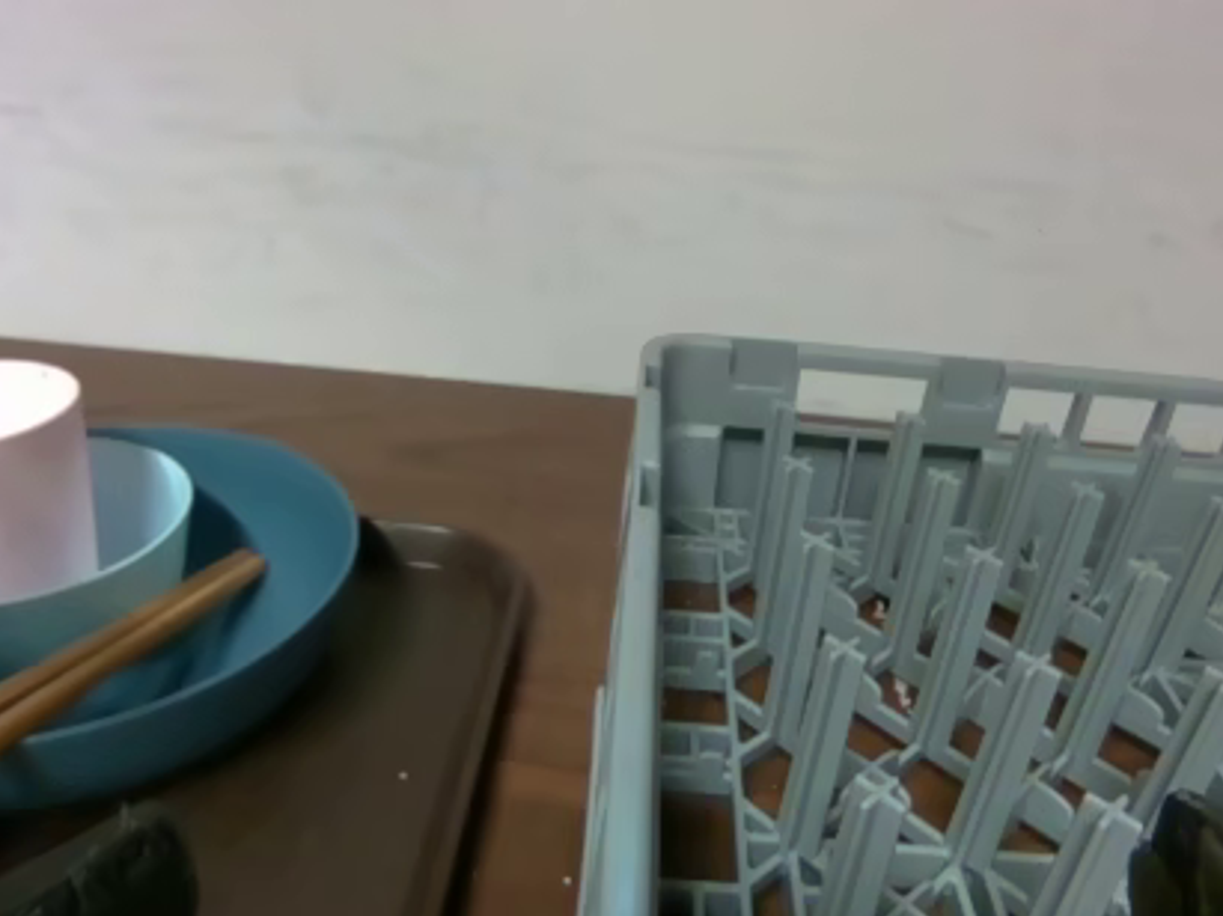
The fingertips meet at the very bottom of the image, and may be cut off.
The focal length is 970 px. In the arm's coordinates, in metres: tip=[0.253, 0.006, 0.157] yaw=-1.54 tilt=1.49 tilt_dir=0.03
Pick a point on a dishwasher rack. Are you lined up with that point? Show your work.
Dishwasher rack: pixel (1045, 596)
Spot straight below the gripper: below the picture
Error right in the picture ≈ 0.166 m
Error up in the picture ≈ 0.267 m
Picture right, in the arm's axes = (cos(yaw), sin(yaw)) = (cos(-1.54), sin(-1.54)) = (0.031, -1.000)
Picture up, in the arm's axes = (-sin(yaw), cos(yaw)) = (1.000, 0.031)
Move = error right × picture right + error up × picture up = 0.166 × (0.031, -1.000) + 0.267 × (1.000, 0.031) = (0.272, -0.158) m
Goal = tip + move = (0.253, 0.006) + (0.272, -0.158) = (0.525, -0.152) m
Distance to move = √(0.272² + (-0.158)²) = 0.315 m
Lined up (within 0.02 m)? 0.315 ≥ 0.02, so no
